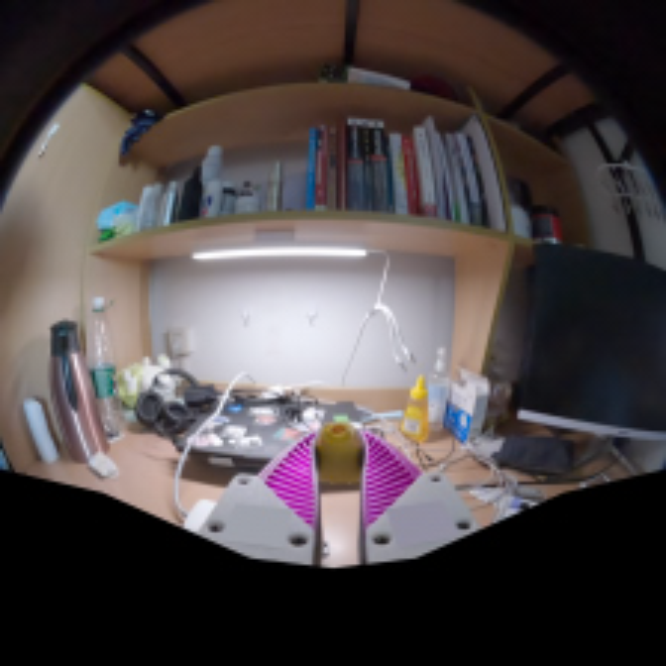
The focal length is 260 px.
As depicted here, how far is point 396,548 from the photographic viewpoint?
0.054m

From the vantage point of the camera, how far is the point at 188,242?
50.3cm

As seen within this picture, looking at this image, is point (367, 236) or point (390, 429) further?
point (390, 429)

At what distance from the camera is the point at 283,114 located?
19.71 inches

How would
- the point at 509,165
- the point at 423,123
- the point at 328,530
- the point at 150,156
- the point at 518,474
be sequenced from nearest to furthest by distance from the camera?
the point at 328,530 → the point at 518,474 → the point at 423,123 → the point at 150,156 → the point at 509,165

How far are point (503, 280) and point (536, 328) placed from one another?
123 millimetres

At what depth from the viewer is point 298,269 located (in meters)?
0.803

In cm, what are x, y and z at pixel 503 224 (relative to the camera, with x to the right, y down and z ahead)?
(34.0, -21.5, 40.2)

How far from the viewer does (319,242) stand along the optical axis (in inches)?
22.09

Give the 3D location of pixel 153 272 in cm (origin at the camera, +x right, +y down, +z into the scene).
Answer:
(-67.4, -22.5, 77.9)

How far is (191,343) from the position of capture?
2.654ft

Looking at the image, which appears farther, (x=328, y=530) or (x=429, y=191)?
(x=429, y=191)

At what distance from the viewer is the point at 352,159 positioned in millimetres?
445

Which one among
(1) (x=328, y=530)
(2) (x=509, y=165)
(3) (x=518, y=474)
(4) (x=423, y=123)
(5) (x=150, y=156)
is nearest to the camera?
(1) (x=328, y=530)

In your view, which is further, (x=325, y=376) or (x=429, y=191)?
(x=325, y=376)

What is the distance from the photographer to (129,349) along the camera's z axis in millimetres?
617

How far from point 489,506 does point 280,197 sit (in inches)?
25.68

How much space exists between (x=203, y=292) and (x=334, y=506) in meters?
0.757

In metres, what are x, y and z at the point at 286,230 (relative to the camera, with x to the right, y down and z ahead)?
(-0.089, -0.195, 0.468)

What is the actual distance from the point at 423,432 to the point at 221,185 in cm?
67.7

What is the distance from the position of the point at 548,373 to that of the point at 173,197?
839 millimetres

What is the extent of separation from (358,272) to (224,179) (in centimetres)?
58.8

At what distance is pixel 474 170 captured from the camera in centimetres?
42.7
